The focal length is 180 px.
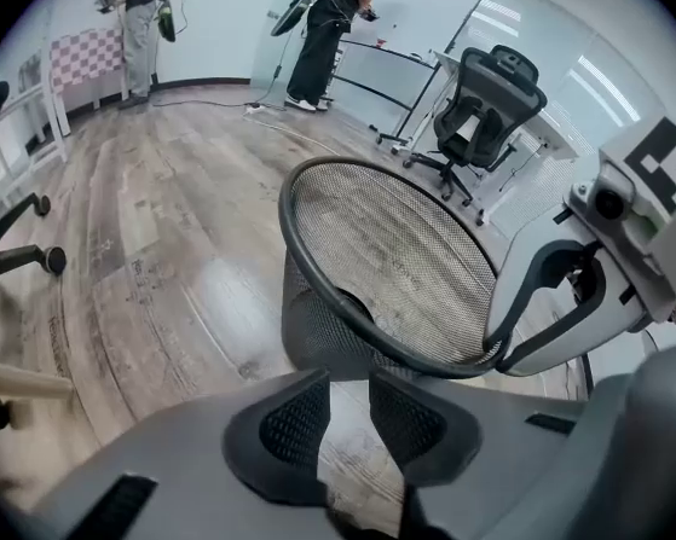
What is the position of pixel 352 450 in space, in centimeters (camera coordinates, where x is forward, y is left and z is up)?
(22.9, -2.0, -30.6)

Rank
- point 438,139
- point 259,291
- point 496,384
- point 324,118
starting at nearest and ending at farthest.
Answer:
point 259,291 → point 496,384 → point 438,139 → point 324,118

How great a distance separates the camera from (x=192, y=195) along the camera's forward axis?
16.68 inches

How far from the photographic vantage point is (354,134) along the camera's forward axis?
4.366 feet

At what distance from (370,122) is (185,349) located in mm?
2470

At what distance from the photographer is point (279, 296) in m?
0.352

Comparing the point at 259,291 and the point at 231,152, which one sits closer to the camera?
the point at 259,291

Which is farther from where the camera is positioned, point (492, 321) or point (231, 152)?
point (231, 152)

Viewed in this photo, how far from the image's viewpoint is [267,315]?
32.2 cm

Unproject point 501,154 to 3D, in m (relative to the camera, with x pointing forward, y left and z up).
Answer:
(0.896, -1.131, 0.846)

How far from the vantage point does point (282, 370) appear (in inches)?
10.88

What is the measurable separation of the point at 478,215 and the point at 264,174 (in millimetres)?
1624

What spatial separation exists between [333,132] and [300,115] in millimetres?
381

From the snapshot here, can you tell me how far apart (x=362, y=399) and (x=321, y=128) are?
1.517 meters

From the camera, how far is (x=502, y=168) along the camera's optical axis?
1.009 metres

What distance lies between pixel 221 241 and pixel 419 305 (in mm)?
518

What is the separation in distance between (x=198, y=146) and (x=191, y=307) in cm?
71.2

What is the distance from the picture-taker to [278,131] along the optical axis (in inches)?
34.36

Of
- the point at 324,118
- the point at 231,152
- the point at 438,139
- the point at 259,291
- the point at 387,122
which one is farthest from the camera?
the point at 387,122

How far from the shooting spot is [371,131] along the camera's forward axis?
5.510ft

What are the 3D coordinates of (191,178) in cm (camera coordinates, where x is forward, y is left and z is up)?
(45.8, 45.7, 29.1)

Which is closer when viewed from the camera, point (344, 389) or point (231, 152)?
point (344, 389)

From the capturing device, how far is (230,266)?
351 mm
